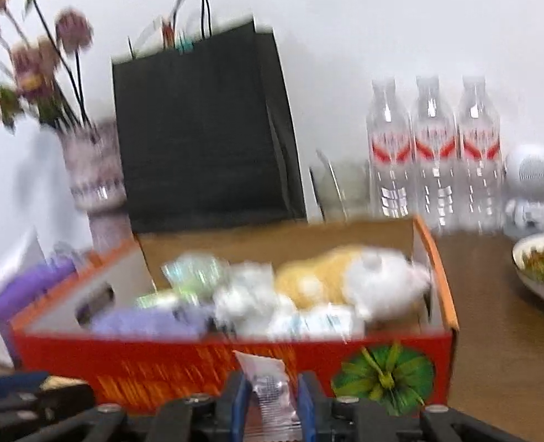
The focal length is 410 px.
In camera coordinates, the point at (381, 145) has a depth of 22 in.
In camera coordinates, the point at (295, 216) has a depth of 23 in.
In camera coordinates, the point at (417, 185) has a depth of 22 in.
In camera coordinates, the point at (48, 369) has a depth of 11 in.
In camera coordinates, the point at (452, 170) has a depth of 21 in.
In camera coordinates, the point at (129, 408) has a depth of 11 in.
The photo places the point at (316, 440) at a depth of 3 in.
